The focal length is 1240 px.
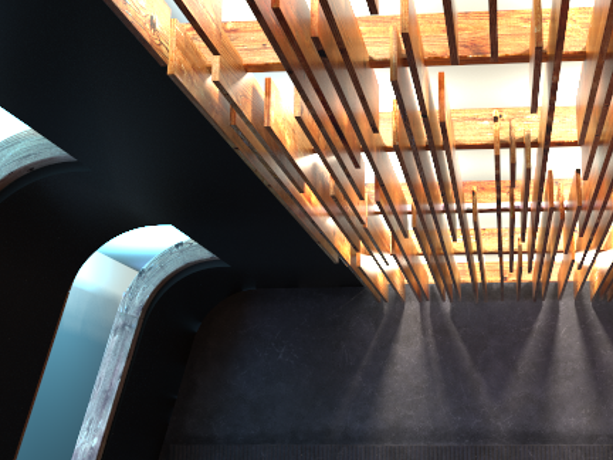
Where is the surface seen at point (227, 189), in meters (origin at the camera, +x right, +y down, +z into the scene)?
(-0.42, -0.22, 6.75)

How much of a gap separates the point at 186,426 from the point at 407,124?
21.4ft

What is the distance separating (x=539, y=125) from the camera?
18.4ft

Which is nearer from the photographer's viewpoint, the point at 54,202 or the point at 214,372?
the point at 54,202

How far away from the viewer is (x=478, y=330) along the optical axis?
35.1 ft

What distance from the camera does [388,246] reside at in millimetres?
8489

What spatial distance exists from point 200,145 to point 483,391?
550 centimetres

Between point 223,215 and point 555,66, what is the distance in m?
3.64

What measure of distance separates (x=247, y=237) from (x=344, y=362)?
2.88 m

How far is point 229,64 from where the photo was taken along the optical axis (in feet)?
14.8

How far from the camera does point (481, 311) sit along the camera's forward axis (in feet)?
35.2

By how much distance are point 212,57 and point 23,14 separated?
898 millimetres

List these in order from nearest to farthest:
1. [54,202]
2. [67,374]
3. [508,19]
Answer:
[508,19] → [54,202] → [67,374]

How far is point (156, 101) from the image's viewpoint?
505 centimetres

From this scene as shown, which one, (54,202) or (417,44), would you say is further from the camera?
(54,202)

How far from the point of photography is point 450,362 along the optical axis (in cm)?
1069

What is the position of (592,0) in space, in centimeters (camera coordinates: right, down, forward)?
(125, -100, 532)

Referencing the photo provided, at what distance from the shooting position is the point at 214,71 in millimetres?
4332

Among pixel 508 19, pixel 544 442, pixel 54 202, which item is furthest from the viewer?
pixel 544 442

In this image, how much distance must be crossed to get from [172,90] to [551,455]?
21.4ft

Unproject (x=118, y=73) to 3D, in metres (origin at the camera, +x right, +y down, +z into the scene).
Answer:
(-0.71, -0.59, 4.68)

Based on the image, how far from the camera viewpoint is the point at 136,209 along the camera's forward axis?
7324 millimetres

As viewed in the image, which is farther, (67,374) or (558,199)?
(67,374)
